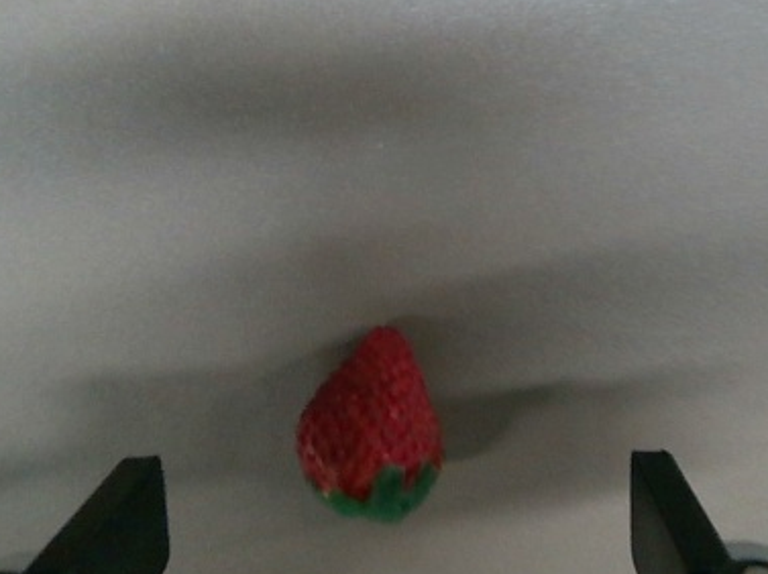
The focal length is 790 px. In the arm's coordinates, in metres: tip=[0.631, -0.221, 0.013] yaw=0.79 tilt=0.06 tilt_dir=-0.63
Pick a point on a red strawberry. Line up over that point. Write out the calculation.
Red strawberry: pixel (367, 430)
Where the gripper would land: (399, 466)
Gap right in the image ≈ -0.006 m
Gap up in the image ≈ 0.009 m
Image right, in the arm's axes = (cos(yaw), sin(yaw)) = (cos(0.79), sin(0.79)) = (0.704, 0.710)
Image up, in the arm's axes = (-sin(yaw), cos(yaw)) = (-0.710, 0.704)
Move = gap right * image right + gap up * image up = -0.006 * (0.704, 0.710) + 0.009 * (-0.710, 0.704) = (-0.011, 0.002) m
New position = tip + move = (0.631, -0.221) + (-0.011, 0.002) = (0.620, -0.219) m
Length of the move = sqrt((-0.011)^2 + 0.002^2) = 0.011 m
Lined up to begin with (within 0.02 m)? 0.011 < 0.02, so yes
